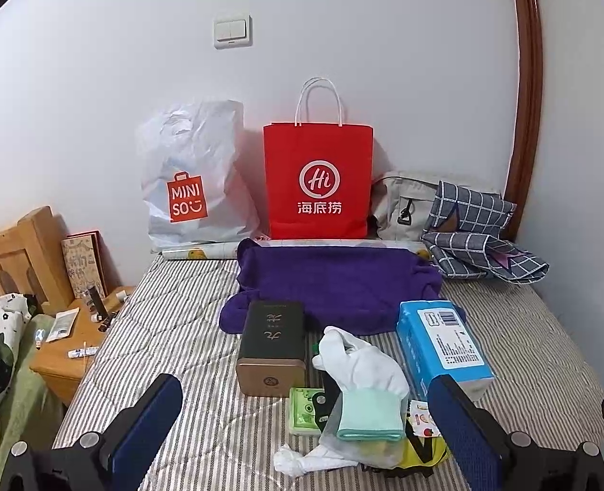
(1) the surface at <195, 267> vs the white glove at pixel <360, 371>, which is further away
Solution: The surface at <195, 267>
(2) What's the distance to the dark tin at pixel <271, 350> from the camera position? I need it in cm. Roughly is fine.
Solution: ~32 centimeters
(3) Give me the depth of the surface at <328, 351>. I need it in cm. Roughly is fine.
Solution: ~31 centimeters
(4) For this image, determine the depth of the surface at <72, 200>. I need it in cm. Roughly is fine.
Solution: ~71 centimeters
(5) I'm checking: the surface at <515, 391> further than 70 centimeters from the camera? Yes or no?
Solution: No
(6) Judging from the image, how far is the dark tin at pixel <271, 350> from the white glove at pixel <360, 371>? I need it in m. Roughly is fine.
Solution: ~0.11 meters
